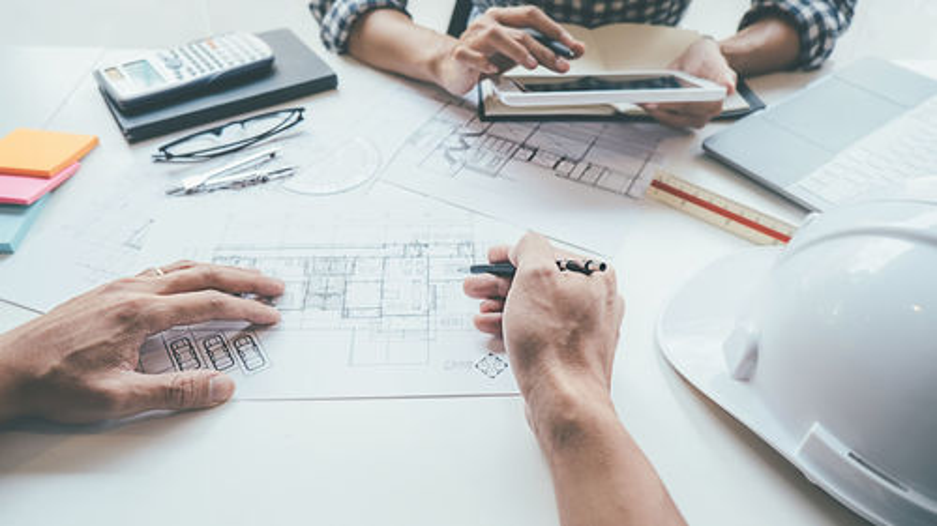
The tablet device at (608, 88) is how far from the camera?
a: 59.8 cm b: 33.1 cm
a

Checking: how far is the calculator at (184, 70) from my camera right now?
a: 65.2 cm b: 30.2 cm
a

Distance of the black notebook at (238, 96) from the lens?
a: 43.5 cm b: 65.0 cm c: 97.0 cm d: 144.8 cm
b

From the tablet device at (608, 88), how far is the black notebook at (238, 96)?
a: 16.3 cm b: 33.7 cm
b

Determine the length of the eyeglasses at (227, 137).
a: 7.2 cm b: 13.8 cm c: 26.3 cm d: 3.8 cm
b

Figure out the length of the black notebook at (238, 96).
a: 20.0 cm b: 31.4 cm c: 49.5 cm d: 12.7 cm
a

